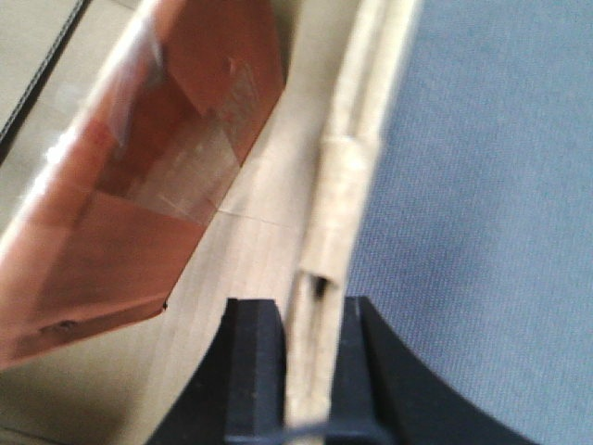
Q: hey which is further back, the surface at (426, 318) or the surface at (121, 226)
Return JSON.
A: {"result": "surface at (426, 318)"}
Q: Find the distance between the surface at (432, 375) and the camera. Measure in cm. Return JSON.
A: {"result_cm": 8.2}
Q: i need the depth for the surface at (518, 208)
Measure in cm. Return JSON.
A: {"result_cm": 27.7}
